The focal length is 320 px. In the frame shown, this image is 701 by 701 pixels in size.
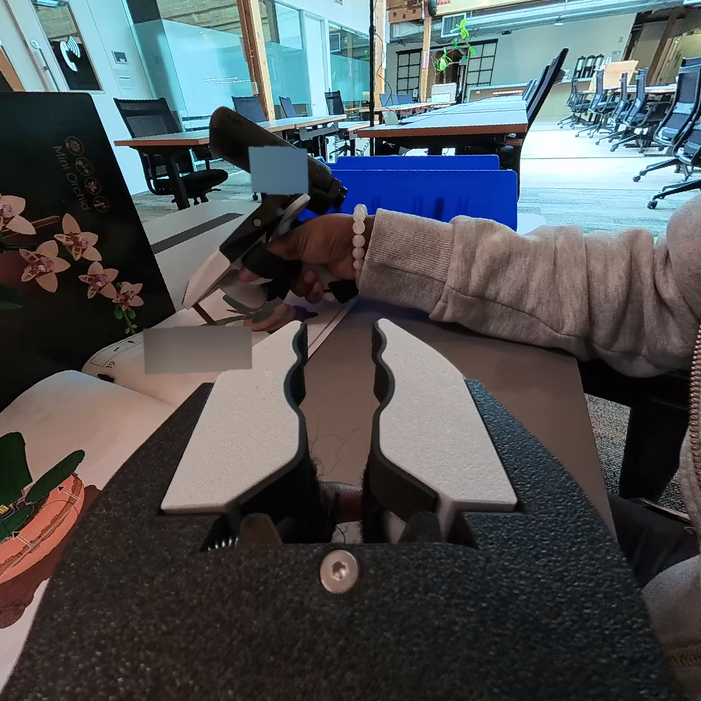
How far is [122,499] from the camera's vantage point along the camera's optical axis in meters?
0.063

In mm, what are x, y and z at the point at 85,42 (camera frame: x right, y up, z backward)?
(-2992, 3469, -3504)

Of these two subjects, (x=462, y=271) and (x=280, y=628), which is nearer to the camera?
(x=280, y=628)

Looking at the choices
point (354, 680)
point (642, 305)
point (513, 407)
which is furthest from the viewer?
point (642, 305)

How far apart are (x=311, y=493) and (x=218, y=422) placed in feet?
0.380

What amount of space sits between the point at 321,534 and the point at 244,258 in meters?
0.213

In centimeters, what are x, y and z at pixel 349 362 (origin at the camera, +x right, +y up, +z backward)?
(-0.2, -1.0, -26.9)

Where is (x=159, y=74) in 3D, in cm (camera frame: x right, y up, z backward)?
(-250.2, 361.1, -410.0)

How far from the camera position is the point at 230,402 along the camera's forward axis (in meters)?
0.086

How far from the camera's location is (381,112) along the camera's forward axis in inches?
96.85

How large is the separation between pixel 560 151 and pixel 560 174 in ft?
4.128

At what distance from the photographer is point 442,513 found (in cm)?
6.4

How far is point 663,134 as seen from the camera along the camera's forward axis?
3.183m

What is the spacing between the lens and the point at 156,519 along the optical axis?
0.060 meters

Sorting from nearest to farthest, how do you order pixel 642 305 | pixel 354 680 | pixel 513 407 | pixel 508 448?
pixel 354 680 → pixel 508 448 → pixel 513 407 → pixel 642 305

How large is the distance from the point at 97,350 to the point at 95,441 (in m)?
0.112

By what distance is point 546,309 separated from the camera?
259 mm

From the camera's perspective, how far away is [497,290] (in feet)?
0.866

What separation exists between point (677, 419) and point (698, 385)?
0.187 m

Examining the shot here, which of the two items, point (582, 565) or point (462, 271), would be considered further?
point (462, 271)

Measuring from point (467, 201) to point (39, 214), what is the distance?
1.186 ft

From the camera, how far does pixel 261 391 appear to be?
0.090m

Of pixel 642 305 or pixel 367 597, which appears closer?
pixel 367 597
